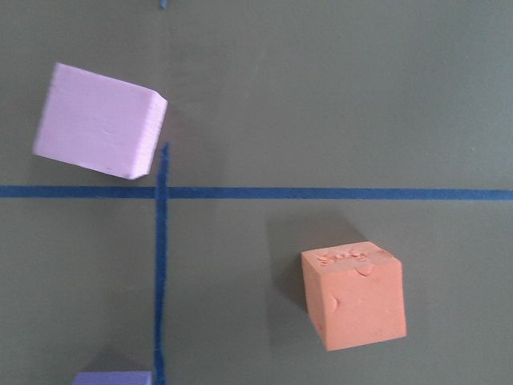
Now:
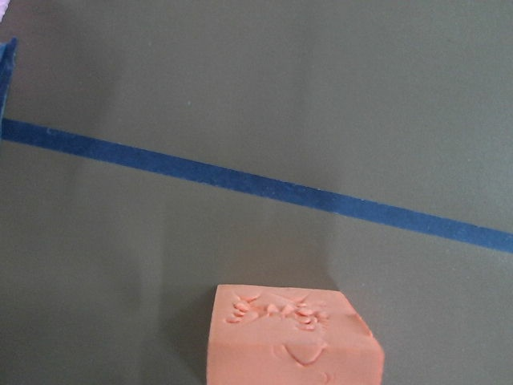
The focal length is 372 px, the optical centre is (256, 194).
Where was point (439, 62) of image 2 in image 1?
[400, 103]
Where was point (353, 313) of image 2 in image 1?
[381, 249]
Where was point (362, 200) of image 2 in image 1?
[372, 189]
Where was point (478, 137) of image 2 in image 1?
[429, 140]
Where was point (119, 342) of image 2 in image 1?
[254, 296]
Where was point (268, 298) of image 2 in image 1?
[334, 252]
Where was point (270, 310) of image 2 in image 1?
[338, 257]
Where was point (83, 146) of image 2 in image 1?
[215, 192]
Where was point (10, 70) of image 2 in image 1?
[167, 160]
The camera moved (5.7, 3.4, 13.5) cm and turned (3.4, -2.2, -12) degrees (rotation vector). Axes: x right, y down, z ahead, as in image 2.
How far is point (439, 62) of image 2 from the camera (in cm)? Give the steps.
In image 1: (400, 103)
Lens distortion: small
With the camera's turn undone = (400, 103) rotated by (-3.4, 2.2, 12) degrees = (429, 158)
Disparity in y = 158 − 62 = 96 px
Pixels from centre = 158 − 194 = -36 px
Depth = (focal length × move down − pixels from centre × move ahead) / disparity = (372 × 3.4 − (-36) × 13.5) / 96 = (1264.8 − (-486)) / 96 = 1750.8 / 96 = 18.2 cm
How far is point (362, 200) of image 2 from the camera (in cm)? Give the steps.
In image 1: (372, 189)
Lens distortion: small
With the camera's turn undone = (372, 189) rotated by (-3.4, 2.2, 12) degrees = (384, 237)
Disparity in y = 237 − 200 = 37 px
Pixels from centre = 237 − 194 = 43 px
Depth = (focal length × move down − pixels from centre × move ahead) / disparity = (372 × 3.4 − 43 × 13.5) / 37 = (1264.8 − 580.5) / 37 = 684.3 / 37 = 18.5 cm
